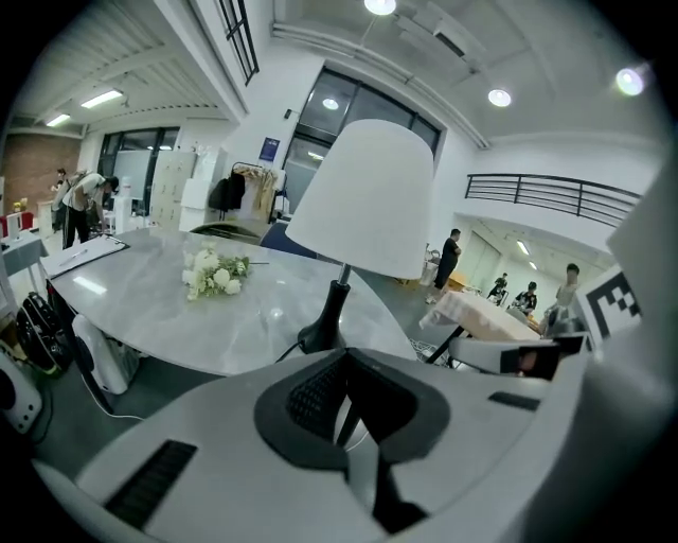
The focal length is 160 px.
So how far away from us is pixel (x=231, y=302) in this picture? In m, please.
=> The camera is 0.317m from pixel (x=231, y=302).
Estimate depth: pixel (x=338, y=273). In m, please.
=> Roughly 0.737m.
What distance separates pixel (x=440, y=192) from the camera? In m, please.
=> Looks like 3.589m.
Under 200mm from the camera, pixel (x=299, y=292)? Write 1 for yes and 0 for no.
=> 0
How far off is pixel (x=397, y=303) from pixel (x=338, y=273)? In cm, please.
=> Approximately 203.6cm.
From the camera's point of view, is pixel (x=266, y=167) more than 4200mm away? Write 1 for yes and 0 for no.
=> 0
